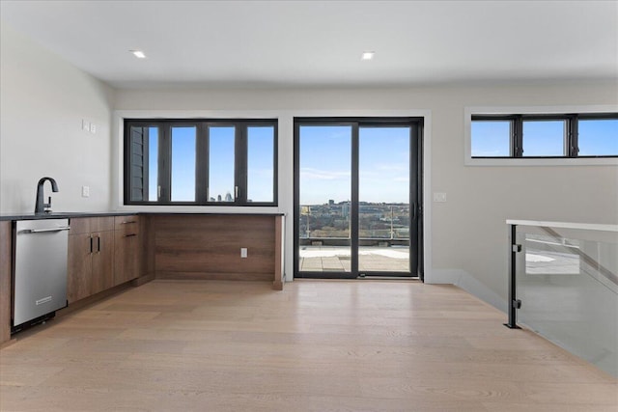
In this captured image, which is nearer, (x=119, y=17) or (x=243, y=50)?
(x=119, y=17)

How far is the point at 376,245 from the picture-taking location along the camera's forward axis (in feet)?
13.7

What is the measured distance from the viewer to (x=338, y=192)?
4.09m

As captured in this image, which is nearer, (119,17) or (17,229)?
(17,229)

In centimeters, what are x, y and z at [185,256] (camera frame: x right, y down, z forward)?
(-167, 68, 397)

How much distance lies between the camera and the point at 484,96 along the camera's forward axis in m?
3.88

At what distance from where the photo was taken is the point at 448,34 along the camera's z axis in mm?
2721

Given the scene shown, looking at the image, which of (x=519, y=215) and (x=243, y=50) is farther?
(x=519, y=215)

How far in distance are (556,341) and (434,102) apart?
298 centimetres

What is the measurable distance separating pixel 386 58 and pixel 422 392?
306cm

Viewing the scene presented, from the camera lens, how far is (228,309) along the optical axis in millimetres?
2809

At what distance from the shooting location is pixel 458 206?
3912 millimetres

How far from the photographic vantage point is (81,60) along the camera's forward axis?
3.25m

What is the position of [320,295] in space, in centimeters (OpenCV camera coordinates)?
(12, 101, 328)

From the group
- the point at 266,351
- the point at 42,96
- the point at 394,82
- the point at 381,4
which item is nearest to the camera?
the point at 266,351

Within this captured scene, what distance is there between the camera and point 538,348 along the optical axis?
2045mm

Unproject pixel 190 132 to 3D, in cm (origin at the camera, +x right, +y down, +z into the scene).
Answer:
(-167, -104, 414)

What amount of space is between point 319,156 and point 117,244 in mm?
2665

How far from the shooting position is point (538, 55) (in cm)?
312

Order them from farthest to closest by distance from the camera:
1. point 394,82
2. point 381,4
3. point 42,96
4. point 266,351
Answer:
point 394,82 > point 42,96 > point 381,4 > point 266,351

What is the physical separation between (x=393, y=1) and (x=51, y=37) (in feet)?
10.3

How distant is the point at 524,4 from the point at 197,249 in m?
4.24

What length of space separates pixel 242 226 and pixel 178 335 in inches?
74.4
